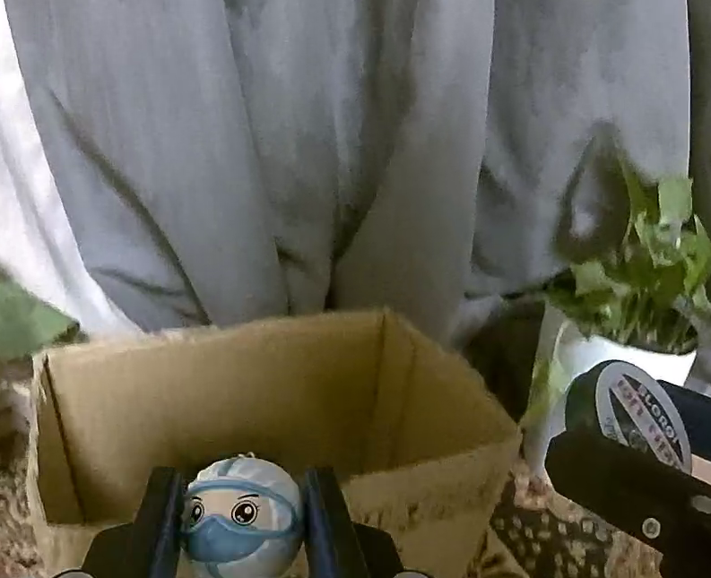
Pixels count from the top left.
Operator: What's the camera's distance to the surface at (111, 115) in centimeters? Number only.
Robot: 31.3
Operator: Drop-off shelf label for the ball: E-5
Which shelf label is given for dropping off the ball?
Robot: E-5
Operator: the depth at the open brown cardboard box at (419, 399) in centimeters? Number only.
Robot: 35.1
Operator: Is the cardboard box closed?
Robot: No, the cardboard box is open at the top.
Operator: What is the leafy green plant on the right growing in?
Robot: The leafy green plant is in a white pot.
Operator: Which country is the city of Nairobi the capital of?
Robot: Nairobi is the capital of Kenya.
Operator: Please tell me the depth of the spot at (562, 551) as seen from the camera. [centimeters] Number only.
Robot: 37.3
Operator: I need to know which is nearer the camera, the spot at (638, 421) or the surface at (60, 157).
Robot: spot at (638, 421)
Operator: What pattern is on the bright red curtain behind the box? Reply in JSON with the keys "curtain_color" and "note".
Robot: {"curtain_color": "grey", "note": "The curtain behind the box is grey, not bright red, and it looks plain."}
